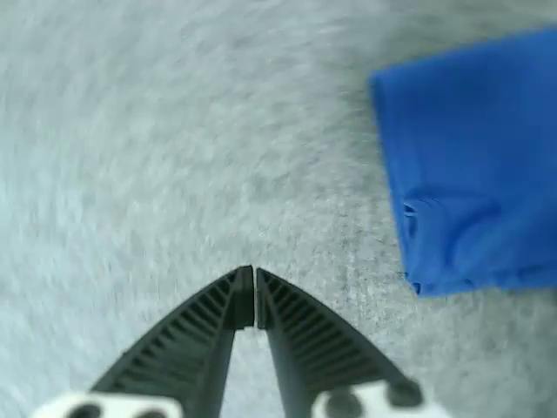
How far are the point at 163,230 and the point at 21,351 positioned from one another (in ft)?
0.54

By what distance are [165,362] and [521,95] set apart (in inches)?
9.56

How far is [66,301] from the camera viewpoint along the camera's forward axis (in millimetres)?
307

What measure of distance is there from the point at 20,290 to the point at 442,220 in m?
0.32

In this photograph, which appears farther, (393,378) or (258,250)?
(258,250)

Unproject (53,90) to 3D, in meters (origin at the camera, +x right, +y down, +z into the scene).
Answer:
(-0.169, -0.090, 0.298)

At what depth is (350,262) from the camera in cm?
26.1

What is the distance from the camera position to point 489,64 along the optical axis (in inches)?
9.21

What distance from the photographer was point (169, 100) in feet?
0.92

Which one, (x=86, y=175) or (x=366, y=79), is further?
(x=86, y=175)

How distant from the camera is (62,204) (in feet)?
0.99

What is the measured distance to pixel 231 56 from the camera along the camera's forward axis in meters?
0.27

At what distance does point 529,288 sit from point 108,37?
329 mm

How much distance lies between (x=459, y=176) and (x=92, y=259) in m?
0.26

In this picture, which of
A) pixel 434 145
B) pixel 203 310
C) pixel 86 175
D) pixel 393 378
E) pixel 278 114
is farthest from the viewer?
pixel 86 175

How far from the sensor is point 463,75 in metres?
0.24

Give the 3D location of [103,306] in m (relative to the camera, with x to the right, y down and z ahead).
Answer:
(-0.133, 0.074, 0.301)

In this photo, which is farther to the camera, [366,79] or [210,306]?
[366,79]

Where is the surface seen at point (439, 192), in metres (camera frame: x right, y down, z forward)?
(0.097, -0.010, 0.236)

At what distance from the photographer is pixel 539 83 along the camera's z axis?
0.23 m

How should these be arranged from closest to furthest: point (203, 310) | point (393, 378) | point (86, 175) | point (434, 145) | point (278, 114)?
point (393, 378), point (203, 310), point (434, 145), point (278, 114), point (86, 175)

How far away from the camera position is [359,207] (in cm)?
25.6

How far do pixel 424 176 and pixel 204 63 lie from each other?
16.4 cm
